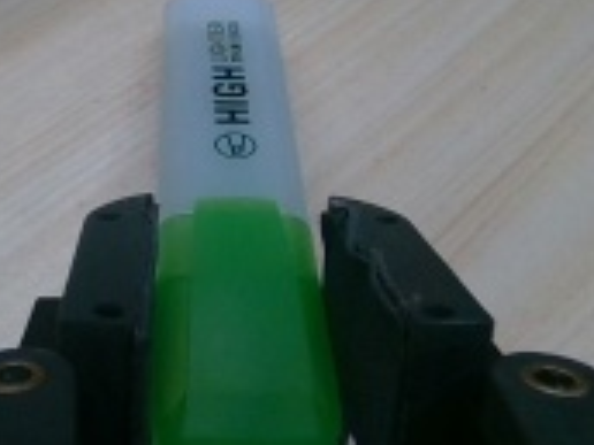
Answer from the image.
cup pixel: can't see any cup
pixel of the highlighter: [240, 253]
farther one between the spot at pixel [561, 329] and the spot at pixel [63, 432]: the spot at pixel [561, 329]
d(the spot at pixel [60, 443], the spot at pixel [284, 5]): 0.15 m
